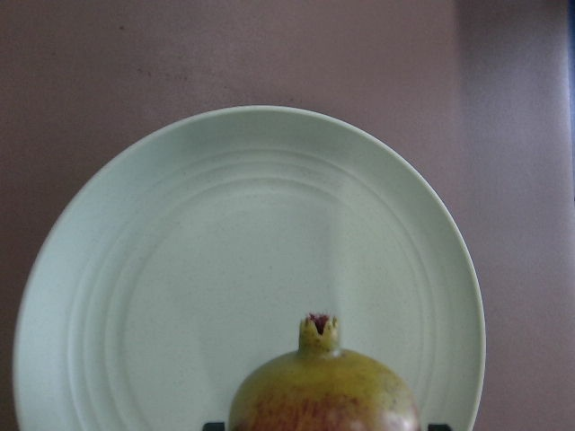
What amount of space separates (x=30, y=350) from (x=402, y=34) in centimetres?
27.9

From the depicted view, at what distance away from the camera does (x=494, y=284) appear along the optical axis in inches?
10.78

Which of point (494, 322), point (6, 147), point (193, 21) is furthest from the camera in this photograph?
point (494, 322)

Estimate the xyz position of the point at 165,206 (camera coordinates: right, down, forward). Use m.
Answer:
(-0.061, -0.004, 0.208)

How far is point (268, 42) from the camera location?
252 millimetres

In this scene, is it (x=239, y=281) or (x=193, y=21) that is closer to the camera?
(x=239, y=281)

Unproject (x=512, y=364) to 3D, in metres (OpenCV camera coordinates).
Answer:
(0.145, 0.097, 0.269)

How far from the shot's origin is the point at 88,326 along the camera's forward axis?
190 millimetres

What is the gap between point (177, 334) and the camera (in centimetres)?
20.6

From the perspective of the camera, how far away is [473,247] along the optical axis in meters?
0.27

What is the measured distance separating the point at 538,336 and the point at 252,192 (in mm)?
216

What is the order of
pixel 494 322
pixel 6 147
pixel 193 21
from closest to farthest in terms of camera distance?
pixel 6 147
pixel 193 21
pixel 494 322

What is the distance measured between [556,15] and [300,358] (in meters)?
0.34

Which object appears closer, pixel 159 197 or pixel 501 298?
pixel 159 197

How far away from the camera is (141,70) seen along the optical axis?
227 mm

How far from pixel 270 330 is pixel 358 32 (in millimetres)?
196

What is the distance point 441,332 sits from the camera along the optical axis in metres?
0.24

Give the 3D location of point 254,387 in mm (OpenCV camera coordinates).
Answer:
(-13, 64, 153)

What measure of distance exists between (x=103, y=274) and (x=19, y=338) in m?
0.04

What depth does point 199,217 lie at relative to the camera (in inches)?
8.51

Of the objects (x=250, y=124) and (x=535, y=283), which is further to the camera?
(x=535, y=283)

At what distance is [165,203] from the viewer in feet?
0.68

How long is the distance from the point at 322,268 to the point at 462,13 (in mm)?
217
